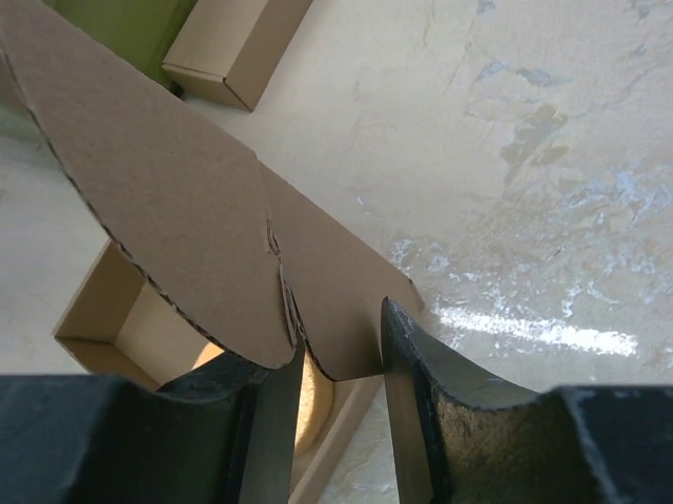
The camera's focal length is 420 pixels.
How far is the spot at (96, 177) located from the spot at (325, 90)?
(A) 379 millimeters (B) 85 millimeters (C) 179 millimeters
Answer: A
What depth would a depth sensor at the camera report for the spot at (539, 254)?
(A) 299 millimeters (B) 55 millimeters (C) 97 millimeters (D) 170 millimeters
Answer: A
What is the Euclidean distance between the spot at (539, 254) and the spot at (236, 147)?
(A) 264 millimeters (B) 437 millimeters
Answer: A
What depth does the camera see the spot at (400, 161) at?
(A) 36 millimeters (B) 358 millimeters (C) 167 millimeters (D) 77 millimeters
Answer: B
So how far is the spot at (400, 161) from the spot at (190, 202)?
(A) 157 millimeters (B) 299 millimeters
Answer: B
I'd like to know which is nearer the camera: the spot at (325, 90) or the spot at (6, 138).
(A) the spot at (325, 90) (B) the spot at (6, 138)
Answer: A
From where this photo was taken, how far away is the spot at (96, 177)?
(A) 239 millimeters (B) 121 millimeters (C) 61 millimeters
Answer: C
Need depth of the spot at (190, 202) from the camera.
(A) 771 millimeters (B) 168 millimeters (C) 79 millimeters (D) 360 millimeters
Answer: C
